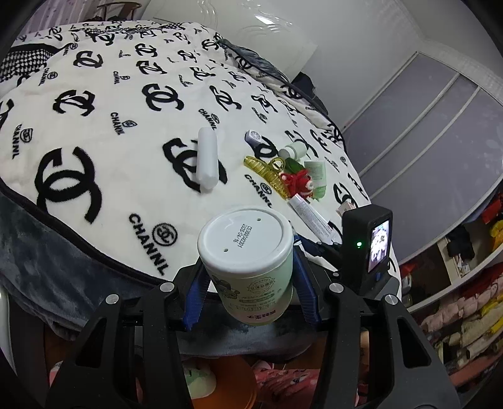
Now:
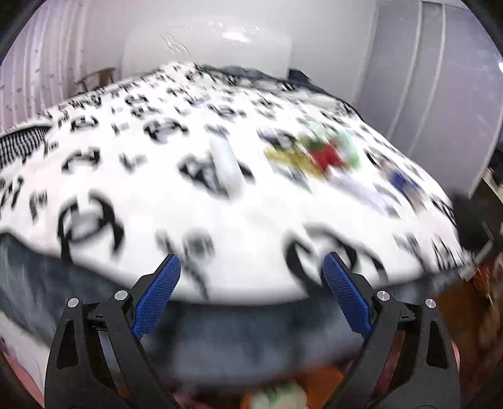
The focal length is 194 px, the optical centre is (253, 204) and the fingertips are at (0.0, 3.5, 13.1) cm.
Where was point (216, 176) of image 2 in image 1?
[195, 166]
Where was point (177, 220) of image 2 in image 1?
[150, 204]
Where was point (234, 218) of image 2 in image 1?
[199, 217]
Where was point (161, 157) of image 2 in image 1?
[150, 126]
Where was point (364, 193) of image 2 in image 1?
[318, 225]
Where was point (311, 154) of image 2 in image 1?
[284, 172]
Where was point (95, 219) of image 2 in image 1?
[76, 177]
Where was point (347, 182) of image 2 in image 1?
[306, 211]
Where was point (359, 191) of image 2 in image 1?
[313, 222]
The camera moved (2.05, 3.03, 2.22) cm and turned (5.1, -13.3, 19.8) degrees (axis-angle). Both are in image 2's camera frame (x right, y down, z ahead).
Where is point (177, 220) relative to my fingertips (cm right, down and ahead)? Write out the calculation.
Match in image 1: (150, 204)
Lens distortion: too large to triangulate
Depth ≈ 18.8 cm
Right of the camera ≈ -7.8 cm
Down from the camera ≈ 1.6 cm
Offset = (right, down, depth) - fingertips = (-7.8, 1.6, 18.8) - (0.0, 3.5, 13.1) = (-7.8, -1.9, 5.7) cm
Is that point where the fingertips would close? no
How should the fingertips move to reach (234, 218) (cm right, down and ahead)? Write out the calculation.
Match in image 1: (199, 217)
Lens distortion: small
With the camera's turn undone = (199, 217) rotated by (-5.1, 13.3, -19.8) degrees = (254, 243)
Parallax in y = 243 - 218 = 25 px
Pixels from centre = 243 - 204 = 39 px
Depth = (focal length · move down - pixels from centre · move ahead) / parallax = (194 · 3.03 - 39 · 2.22) / 25 = (587.82 - 86.58) / 25 = 501.24 / 25 = 20.0 cm
Right of the camera = (x - centre x) · depth / focal length = (234 - 253) · 20.0 / 194 = -2.0 cm
Down from the camera = (y - centre y) · depth / focal length = (218 - 204) · 20.0 / 194 = 1.4 cm
Offset = (right, down, depth) - fingertips = (-2.0, 1.4, 20.0) - (0.0, 3.5, 13.1) = (-2.0, -2.1, 6.9) cm
Is that point where the fingertips would close? no
